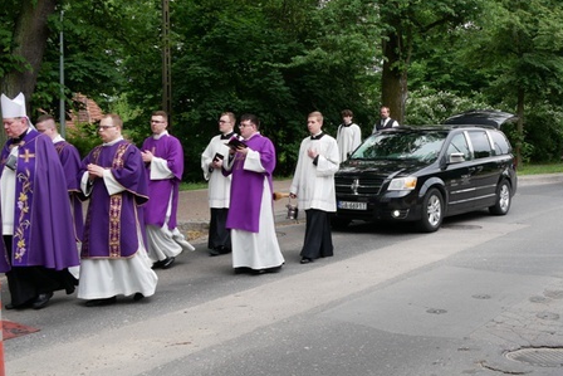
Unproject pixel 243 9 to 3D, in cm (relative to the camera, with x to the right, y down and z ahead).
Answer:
(-121, -570, 2517)

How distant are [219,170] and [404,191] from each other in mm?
2958

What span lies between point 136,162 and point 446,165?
6.71m

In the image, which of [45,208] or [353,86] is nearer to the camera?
[45,208]

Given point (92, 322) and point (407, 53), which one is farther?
point (407, 53)

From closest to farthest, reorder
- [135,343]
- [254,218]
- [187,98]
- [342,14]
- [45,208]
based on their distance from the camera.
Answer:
[135,343], [45,208], [254,218], [342,14], [187,98]

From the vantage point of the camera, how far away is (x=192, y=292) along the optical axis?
842 cm

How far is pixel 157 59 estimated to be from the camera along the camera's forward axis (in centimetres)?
2339

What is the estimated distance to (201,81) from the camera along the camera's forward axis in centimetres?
2382

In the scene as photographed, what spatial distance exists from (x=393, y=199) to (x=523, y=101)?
1995 centimetres

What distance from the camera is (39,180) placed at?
7.73 meters

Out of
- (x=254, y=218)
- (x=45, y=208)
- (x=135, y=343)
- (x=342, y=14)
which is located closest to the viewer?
(x=135, y=343)

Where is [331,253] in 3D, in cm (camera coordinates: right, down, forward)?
(67, 87, 1044)

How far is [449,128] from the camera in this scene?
1399 centimetres

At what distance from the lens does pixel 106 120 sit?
8171 millimetres

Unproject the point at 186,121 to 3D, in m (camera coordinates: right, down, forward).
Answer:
(-2.89, -2.04, 24.27)

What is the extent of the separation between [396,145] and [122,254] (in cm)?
708

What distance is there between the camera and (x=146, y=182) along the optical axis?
8.18 metres

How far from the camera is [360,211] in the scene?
12.5m

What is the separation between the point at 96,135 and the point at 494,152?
43.5 ft

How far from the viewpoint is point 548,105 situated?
37367mm

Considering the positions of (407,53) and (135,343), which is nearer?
(135,343)

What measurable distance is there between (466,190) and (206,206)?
18.3 feet
